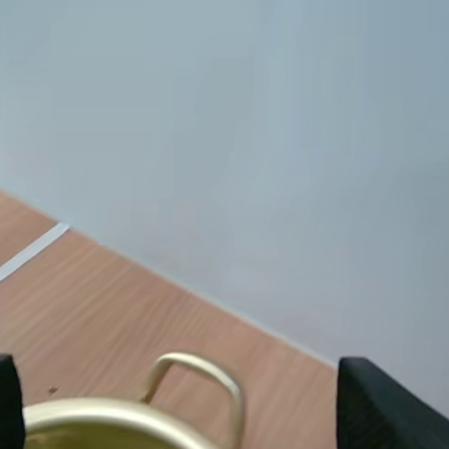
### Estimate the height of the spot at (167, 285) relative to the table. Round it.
It's 0 centimetres up.

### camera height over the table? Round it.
The camera is at 32 centimetres.

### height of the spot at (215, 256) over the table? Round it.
Its height is 5 centimetres.

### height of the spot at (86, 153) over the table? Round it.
It's 9 centimetres up.

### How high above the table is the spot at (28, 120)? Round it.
Its height is 9 centimetres.

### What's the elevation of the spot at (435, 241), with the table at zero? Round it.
It's 14 centimetres up.

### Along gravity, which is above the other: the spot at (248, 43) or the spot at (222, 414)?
The spot at (248, 43) is higher.

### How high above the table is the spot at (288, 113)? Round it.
Its height is 18 centimetres.

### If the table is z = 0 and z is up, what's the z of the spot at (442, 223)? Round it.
Its height is 15 centimetres.

